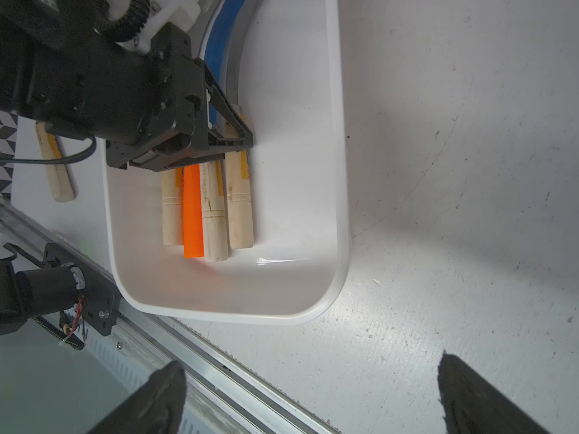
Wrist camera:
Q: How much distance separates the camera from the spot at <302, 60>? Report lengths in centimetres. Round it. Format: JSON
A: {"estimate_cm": 24}
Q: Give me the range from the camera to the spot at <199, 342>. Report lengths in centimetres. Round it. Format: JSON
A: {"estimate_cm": 29}
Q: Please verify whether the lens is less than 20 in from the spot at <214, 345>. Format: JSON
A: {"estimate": true}
